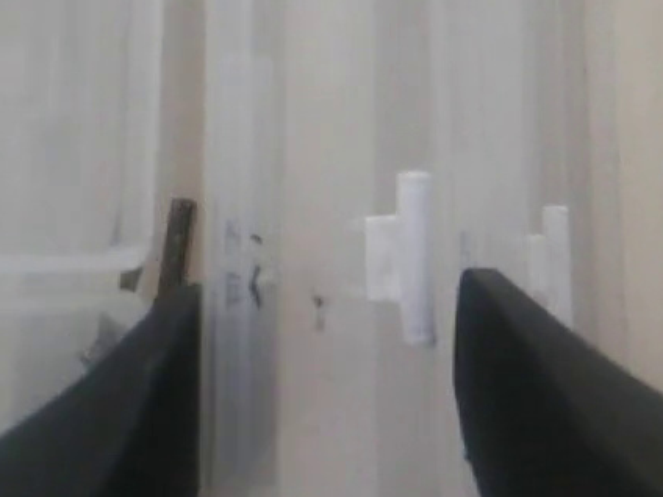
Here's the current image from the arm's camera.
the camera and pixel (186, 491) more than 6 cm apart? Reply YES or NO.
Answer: YES
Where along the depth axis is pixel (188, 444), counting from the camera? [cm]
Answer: 10.4 cm
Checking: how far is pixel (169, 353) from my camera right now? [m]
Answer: 0.096 m
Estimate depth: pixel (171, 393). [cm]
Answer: 9.2 cm
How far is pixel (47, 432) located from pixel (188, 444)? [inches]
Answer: 1.1 in
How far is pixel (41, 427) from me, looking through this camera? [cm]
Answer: 7.9 cm
